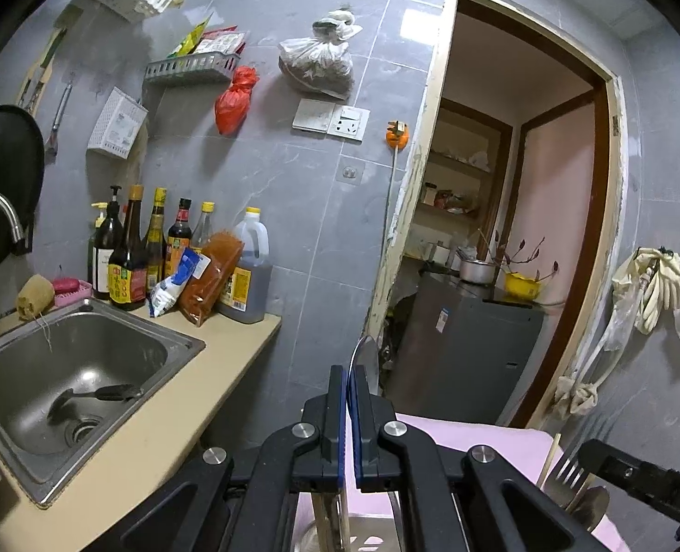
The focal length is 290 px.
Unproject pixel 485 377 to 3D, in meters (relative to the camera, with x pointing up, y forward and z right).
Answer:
(-0.449, 1.116, 0.666)

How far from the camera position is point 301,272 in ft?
2.253

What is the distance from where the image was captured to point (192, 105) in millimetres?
619

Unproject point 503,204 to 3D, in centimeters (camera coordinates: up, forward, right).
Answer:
(52.6, 172.7, 114.0)

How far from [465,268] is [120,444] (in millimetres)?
1495

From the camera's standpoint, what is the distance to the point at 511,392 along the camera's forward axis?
1147 mm

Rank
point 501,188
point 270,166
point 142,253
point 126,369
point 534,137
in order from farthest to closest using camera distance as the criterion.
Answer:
point 501,188
point 534,137
point 270,166
point 142,253
point 126,369

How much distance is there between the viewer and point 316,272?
0.685 m

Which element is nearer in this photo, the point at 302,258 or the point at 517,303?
the point at 302,258

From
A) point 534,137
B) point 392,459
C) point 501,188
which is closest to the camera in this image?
point 392,459

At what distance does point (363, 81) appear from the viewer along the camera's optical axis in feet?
1.939

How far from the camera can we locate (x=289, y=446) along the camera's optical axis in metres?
0.069

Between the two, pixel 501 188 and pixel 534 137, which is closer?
pixel 534 137

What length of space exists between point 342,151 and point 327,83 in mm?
175

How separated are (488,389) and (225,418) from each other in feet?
3.719

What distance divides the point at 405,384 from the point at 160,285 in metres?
1.250

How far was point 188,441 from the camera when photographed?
0.256 meters

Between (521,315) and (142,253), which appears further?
(521,315)

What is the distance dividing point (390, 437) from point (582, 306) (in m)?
1.018

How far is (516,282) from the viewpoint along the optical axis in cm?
117.1

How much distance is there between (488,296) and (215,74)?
1.270 meters

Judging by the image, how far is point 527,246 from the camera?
4.571 feet

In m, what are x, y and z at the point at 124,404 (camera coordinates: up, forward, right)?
(-0.157, 0.261, -0.282)
